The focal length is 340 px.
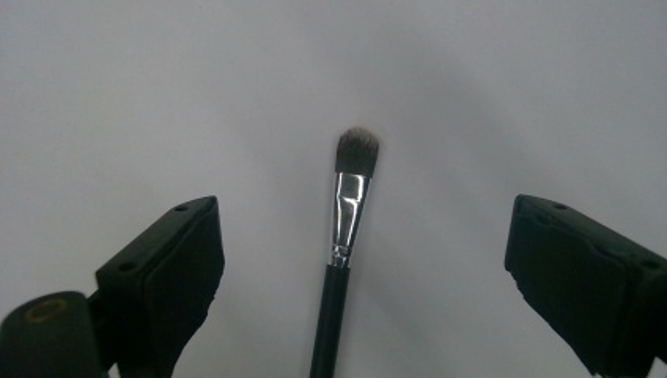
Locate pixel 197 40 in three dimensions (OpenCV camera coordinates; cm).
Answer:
(-7.2, -7.9, 18.0)

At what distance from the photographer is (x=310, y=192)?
17.9 centimetres

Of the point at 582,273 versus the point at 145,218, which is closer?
the point at 582,273

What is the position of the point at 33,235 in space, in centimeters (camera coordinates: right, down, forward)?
(-15.1, 2.4, 17.2)

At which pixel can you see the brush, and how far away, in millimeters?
(346, 229), 177 millimeters

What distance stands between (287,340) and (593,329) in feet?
0.465

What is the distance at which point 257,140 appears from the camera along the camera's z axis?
0.588 ft

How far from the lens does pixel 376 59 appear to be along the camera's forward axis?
183 mm

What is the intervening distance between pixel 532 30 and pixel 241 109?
165mm

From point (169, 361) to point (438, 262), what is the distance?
0.144 meters

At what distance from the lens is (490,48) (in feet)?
0.610

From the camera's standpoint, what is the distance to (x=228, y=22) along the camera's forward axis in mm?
181

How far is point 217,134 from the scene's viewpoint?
0.178 metres

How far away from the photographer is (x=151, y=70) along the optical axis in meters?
0.179

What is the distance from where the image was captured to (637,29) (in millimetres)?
189

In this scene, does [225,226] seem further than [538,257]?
Yes

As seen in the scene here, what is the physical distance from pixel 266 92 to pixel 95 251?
0.392 feet
